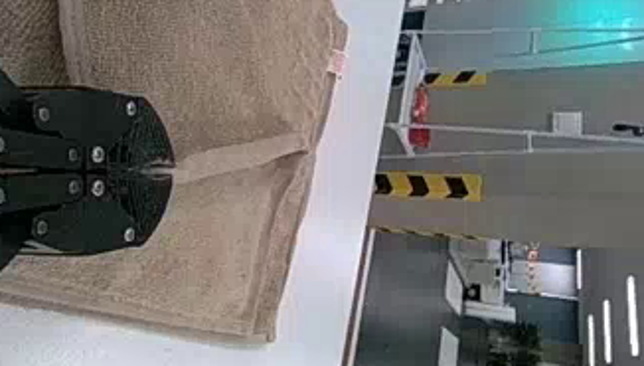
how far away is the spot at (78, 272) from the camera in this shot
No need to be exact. About 19 cm
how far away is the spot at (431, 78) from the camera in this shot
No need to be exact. About 239 cm
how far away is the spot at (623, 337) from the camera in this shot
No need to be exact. About 771 cm
